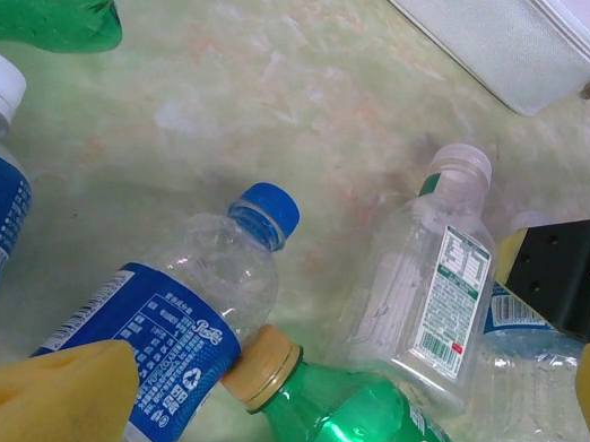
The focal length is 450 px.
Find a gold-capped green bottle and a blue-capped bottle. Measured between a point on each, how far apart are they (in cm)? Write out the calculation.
Gold-capped green bottle: at (350, 419), depth ≈ 16.9 cm
Blue-capped bottle: at (191, 312), depth ≈ 15.2 cm
Offset in the image plane ≈ 7.1 cm
Depth offset = 16.9 - 15.2 = 1.7 cm
Total distance = √(offset in the image plane² + depth offset²) = √(7.1² + 1.7²) = 7.3 cm
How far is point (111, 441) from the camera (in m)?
0.087
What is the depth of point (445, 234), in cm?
22.8
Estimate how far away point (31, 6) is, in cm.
17.3
